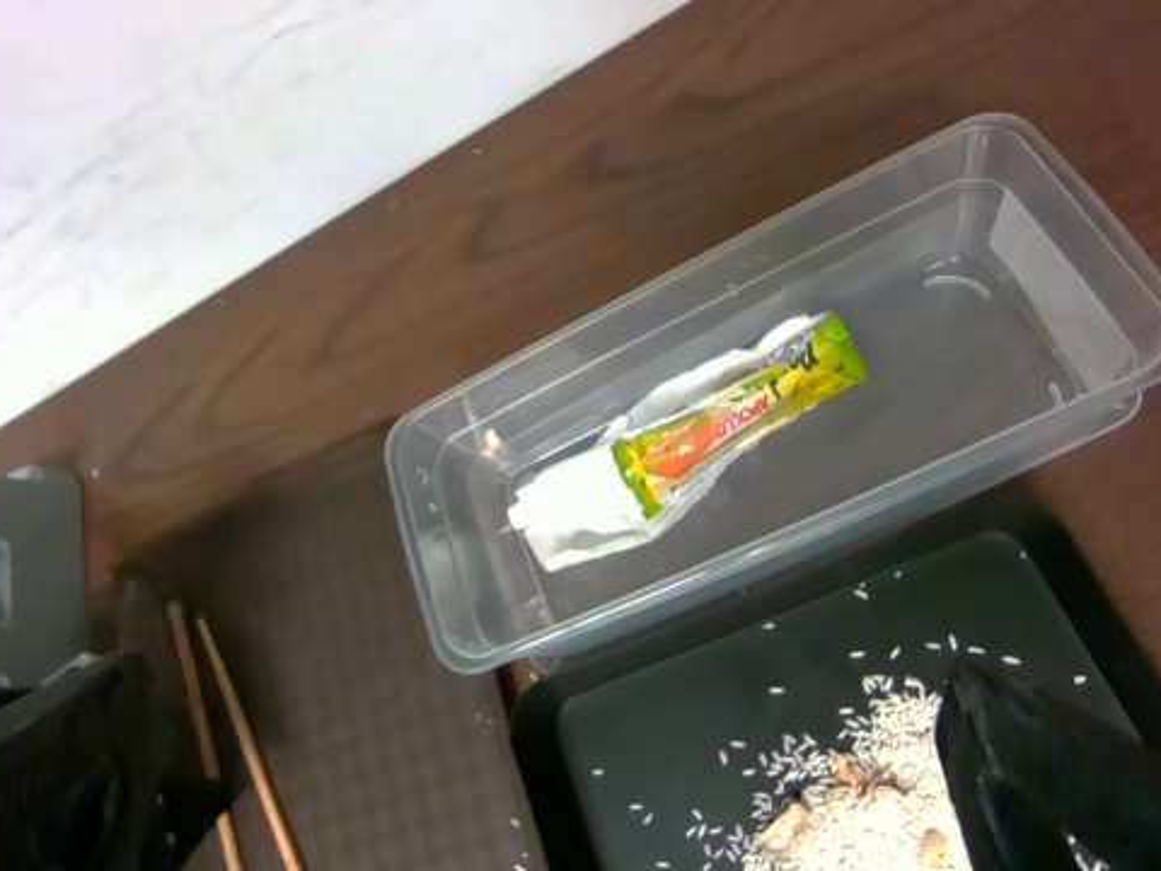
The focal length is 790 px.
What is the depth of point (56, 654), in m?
0.555
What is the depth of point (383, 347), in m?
0.552
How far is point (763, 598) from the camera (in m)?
0.399
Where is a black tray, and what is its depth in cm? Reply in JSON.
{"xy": [627, 724], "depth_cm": 41.0}
